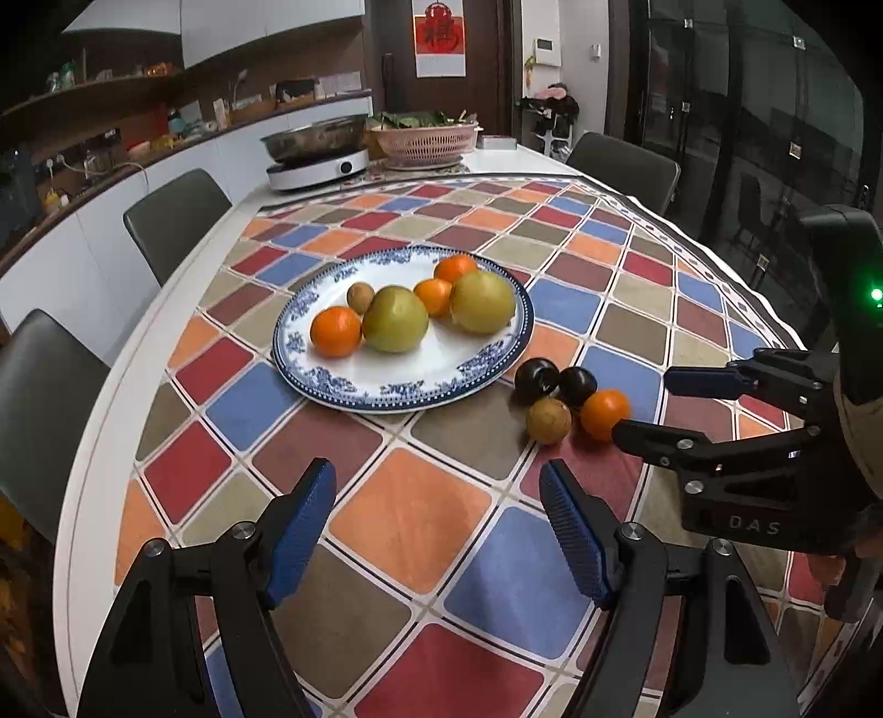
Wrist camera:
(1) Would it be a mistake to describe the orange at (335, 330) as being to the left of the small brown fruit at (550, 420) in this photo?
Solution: no
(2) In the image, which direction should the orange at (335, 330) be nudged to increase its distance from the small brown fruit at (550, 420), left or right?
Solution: left
